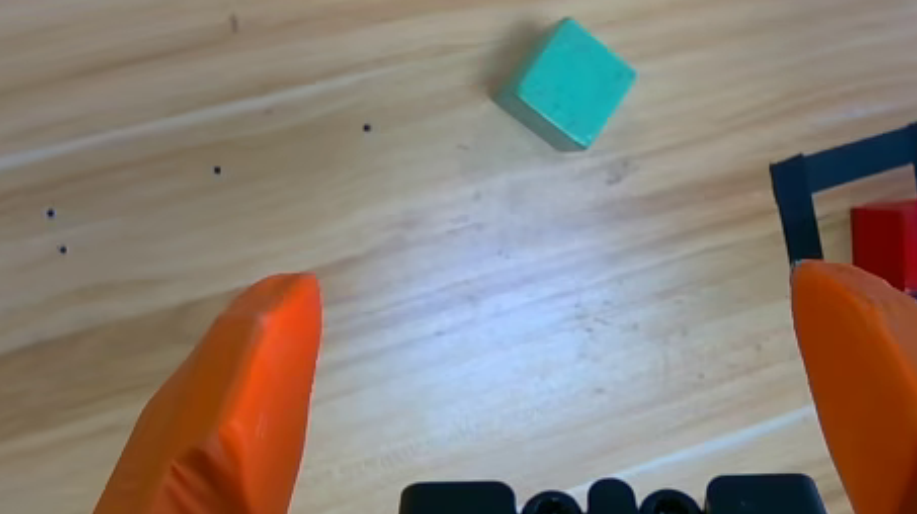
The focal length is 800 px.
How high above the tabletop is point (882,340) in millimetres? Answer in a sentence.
Its height is 272 millimetres.

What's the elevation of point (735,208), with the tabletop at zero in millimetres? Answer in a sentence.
It's 0 millimetres up.

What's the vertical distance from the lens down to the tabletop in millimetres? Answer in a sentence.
The camera is at 363 millimetres.

